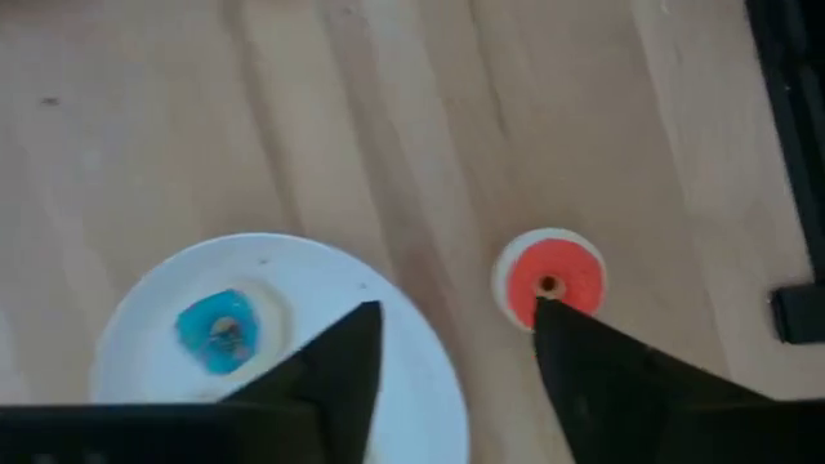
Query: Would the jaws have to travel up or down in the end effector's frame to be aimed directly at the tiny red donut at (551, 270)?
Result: To aim directly at the tiny red donut at (551, 270), the end effector must shift, in its own frame, down.
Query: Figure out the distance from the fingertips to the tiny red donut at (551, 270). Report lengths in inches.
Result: Distance from the claw tips to the tiny red donut at (551, 270) is estimated at 4 in.
